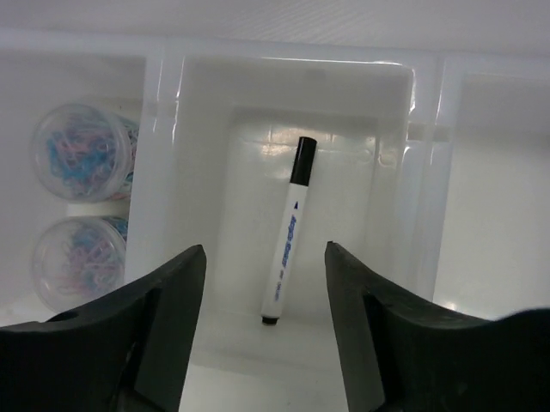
Looking at this photo, what's the depth of point <457, 273>?
A) 8.4 inches B) 22.1 inches C) 35.9 inches D) 13.6 inches
A) 8.4 inches
What's the depth of the black-capped pen @ <288, 232> in this frame?
A) 15.7 inches B) 9.0 inches C) 27.4 inches
B) 9.0 inches
How far would I have to move to get from point <457, 273> to point <164, 25> in a straight line?
A) 18.9 inches B) 10.3 inches
B) 10.3 inches
Report the depth value at point <17, 27>.
A) 15.0 inches B) 10.1 inches
B) 10.1 inches
Compared to point <66, 64>, how much farther from the lens is point <164, 25>?
A) 2.6 inches B) 4.1 inches
A) 2.6 inches
